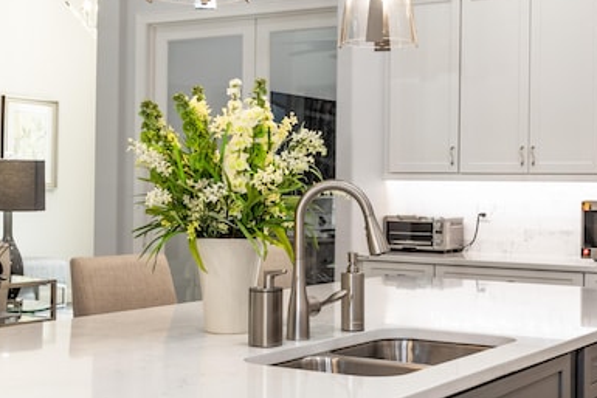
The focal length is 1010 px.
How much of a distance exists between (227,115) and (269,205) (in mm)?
225

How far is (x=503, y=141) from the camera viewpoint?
5196 millimetres

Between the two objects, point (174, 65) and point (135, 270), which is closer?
point (135, 270)

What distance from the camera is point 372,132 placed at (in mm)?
5411

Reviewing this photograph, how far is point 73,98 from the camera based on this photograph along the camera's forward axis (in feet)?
30.3

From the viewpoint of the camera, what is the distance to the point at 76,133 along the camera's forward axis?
9.23 metres

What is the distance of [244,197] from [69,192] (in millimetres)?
7110

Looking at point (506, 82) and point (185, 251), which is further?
point (185, 251)

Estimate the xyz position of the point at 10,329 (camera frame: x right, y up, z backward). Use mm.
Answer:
(-662, -299, -2339)

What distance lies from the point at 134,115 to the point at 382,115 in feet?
5.57

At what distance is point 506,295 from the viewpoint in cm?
319

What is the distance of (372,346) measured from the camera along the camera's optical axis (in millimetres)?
2427

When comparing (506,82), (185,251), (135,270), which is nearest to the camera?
(135,270)

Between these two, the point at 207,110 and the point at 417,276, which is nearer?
the point at 207,110

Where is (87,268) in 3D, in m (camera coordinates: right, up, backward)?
(-0.60, -0.20, -2.89)

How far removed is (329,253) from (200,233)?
130 inches

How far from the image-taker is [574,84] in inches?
197

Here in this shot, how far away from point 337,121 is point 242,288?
3.04 meters

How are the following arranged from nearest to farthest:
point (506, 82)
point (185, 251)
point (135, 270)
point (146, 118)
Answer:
point (146, 118) < point (135, 270) < point (506, 82) < point (185, 251)

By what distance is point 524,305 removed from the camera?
9.56 ft

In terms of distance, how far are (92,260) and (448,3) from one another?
3.06 m

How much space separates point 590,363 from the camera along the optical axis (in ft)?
7.95

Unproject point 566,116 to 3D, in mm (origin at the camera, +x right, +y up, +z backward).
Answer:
(1333, 408, -5011)
